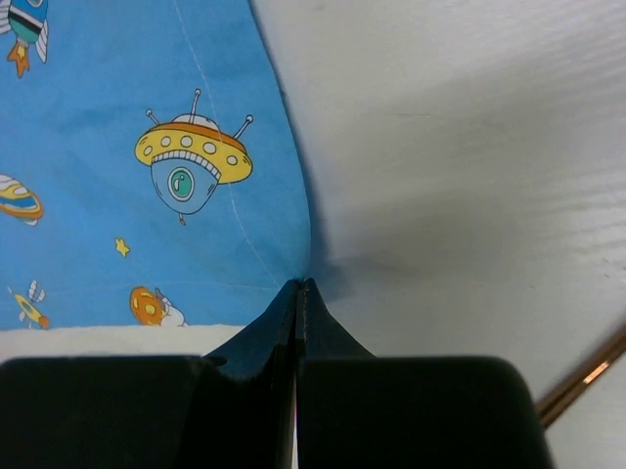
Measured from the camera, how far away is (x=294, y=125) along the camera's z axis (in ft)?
0.46

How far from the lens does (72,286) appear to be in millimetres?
240

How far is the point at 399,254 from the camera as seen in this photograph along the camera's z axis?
148 mm

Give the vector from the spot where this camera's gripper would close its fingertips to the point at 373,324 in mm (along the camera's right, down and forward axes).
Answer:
(31, 19, 20)

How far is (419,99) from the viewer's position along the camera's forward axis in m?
0.12

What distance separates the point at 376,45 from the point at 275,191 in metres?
0.06

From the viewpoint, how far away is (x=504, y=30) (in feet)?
0.34

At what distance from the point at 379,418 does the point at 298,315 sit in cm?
7.5

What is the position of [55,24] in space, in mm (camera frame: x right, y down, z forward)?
(-106, -87, 157)

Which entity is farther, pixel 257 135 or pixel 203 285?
pixel 203 285

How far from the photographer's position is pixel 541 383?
0.487 ft

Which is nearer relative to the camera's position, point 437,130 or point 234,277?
point 437,130

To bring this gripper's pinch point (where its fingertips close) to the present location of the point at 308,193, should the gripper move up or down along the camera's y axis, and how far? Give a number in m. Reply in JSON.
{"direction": "up", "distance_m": 0.036}

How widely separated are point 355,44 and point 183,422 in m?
0.12

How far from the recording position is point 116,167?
176 millimetres

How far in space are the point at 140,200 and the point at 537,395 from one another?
19.0 cm

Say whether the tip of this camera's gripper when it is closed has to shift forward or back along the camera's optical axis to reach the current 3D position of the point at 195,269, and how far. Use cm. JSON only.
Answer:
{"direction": "forward", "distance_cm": 3.8}

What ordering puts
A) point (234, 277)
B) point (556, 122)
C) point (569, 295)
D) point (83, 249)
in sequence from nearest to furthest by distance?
point (556, 122) → point (569, 295) → point (234, 277) → point (83, 249)

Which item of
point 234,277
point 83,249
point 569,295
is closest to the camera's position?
point 569,295

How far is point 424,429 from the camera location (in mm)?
30

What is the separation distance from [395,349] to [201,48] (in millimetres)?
144

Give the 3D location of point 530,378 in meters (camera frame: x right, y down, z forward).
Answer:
(0.084, 0.055, 0.149)

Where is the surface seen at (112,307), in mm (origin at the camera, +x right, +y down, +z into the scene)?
(-122, 42, 232)

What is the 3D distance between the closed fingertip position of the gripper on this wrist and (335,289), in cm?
2.4

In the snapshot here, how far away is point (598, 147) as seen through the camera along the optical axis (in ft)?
0.35

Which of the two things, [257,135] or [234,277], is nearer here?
[257,135]

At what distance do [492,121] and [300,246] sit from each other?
82 millimetres
